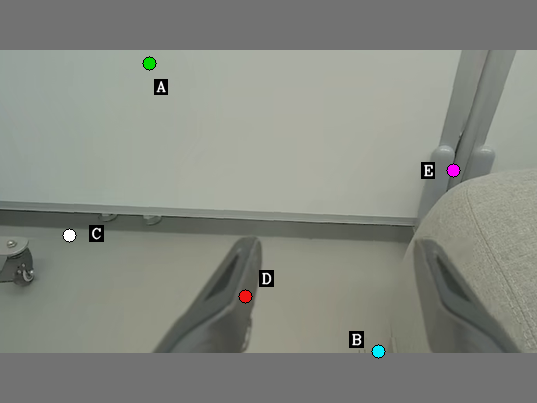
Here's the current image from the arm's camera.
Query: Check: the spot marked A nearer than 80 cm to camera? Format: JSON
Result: {"answer": true}
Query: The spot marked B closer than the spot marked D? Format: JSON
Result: {"answer": false}
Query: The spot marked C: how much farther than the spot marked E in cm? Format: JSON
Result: {"answer_cm": 20.4}
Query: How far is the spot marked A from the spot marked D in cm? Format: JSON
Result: {"answer_cm": 58.9}
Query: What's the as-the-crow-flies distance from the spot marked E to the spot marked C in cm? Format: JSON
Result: {"answer_cm": 76.8}
